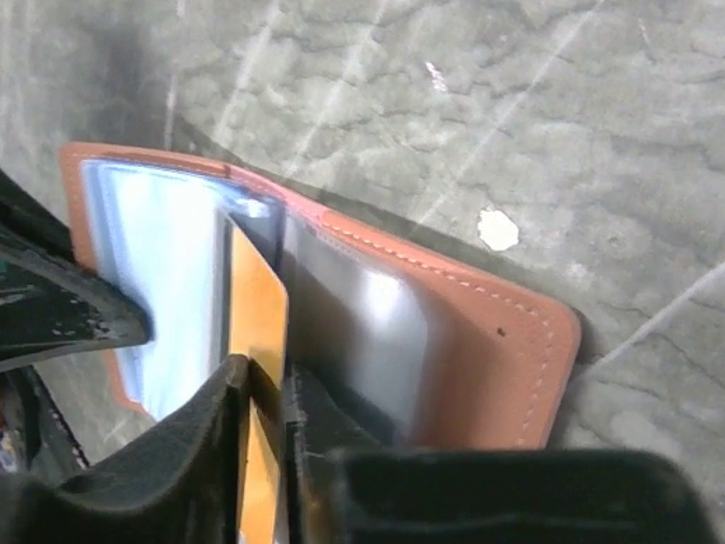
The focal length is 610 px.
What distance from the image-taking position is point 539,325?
0.10 m

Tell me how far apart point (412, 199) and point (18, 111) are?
0.26m

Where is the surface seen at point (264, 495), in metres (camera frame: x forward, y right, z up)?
(0.151, -0.025, -0.057)

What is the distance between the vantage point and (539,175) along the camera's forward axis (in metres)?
0.10

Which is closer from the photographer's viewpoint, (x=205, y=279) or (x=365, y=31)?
(x=365, y=31)

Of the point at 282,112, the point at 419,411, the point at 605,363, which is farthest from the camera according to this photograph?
the point at 282,112

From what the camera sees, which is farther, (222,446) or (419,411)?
(419,411)

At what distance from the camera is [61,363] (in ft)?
1.03

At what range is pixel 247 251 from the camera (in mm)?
146

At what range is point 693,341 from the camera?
90mm

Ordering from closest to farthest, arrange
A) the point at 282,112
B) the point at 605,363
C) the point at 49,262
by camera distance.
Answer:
the point at 605,363 < the point at 282,112 < the point at 49,262

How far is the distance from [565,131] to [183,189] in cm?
9.9

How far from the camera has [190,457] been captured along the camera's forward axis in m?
0.08

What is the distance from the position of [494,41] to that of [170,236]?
0.10 m

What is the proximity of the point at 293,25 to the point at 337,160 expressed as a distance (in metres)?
0.03

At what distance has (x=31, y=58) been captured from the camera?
26.6cm

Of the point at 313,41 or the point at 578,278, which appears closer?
the point at 578,278

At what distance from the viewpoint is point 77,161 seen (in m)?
0.17

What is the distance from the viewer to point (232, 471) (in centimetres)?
11.4

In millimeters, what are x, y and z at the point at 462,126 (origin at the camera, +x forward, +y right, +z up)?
(111, 17, 26)

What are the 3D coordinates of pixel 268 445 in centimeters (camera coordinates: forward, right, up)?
(14.5, -2.3, -4.2)

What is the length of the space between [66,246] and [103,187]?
1.26 inches

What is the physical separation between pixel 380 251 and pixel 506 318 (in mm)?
30
